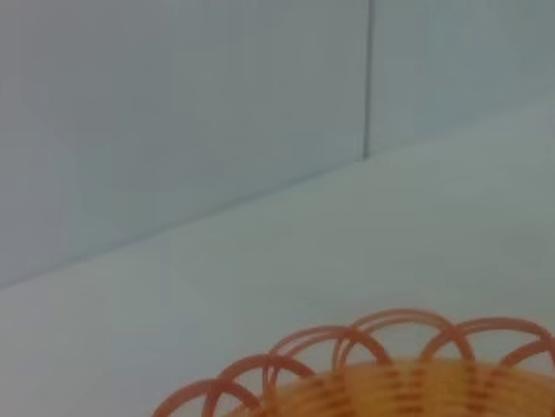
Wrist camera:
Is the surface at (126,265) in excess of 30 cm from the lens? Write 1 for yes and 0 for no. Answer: 1
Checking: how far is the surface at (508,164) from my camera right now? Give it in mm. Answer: About 702 mm.
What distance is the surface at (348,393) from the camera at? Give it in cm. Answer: Somewhere near 36.6 cm.
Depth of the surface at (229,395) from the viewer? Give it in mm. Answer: I'd say 368 mm.
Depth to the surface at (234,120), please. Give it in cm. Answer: Close to 60.5 cm.
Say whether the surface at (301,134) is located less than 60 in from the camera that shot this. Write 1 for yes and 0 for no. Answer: 1
